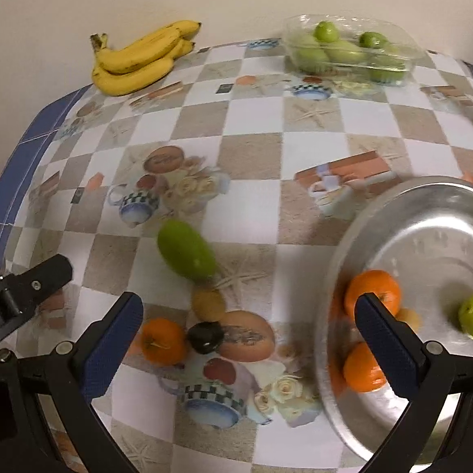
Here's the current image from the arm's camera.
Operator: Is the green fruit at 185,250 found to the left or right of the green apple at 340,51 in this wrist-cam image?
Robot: Left.
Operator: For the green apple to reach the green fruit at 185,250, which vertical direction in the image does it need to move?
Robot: Down.
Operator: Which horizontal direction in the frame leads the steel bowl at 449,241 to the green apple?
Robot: Left.
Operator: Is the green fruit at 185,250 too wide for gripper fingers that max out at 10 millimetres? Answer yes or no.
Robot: Yes.
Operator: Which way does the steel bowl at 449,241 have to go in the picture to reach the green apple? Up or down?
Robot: Up.
